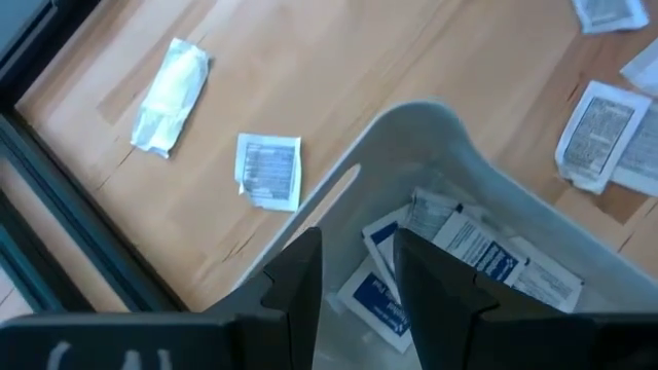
**Question:** Along the gripper's forward direction, how far do the fingertips have left to the blue-printed white packet at (465, 237), in meters? Format: JSON
**Answer:** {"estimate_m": 0.076}

**Question:** Is the robot's tool lined up with the blue-printed white packet at (465, 237), allowing 0.045 metres of error? Format: JSON
**Answer:** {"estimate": false}

